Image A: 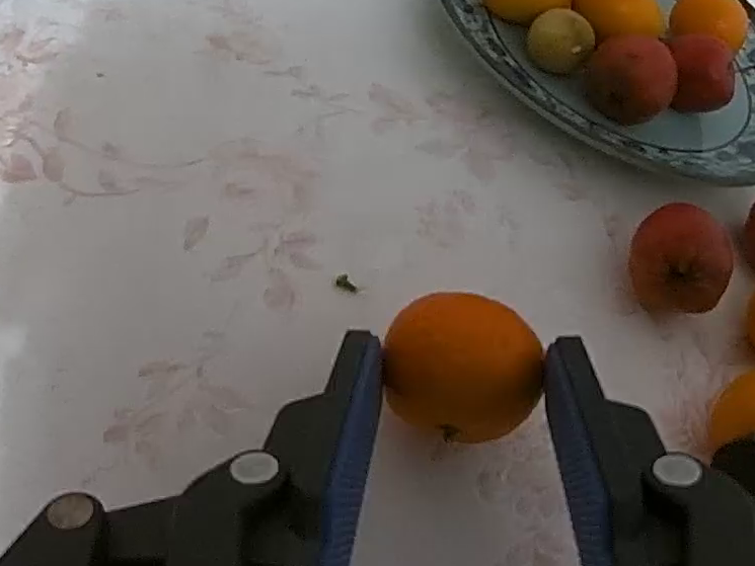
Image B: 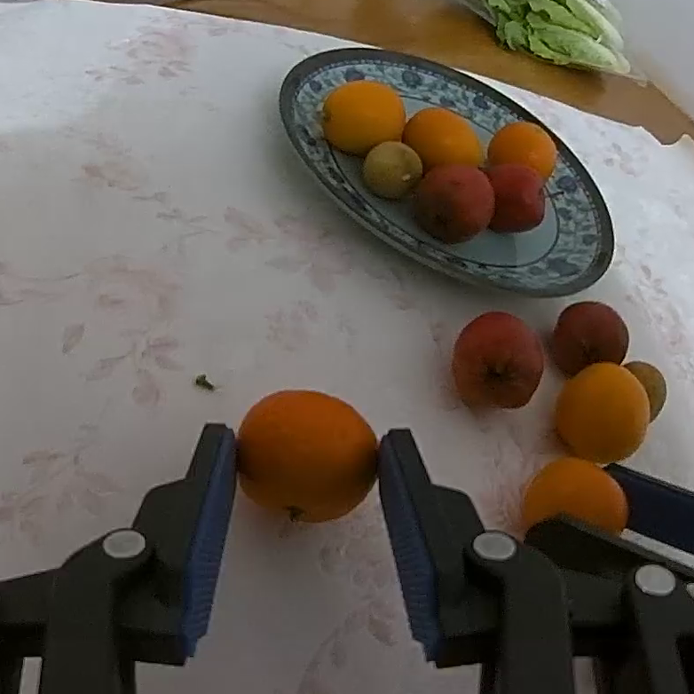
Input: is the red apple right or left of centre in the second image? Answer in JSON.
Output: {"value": "right"}
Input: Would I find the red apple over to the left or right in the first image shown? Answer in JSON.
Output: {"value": "right"}
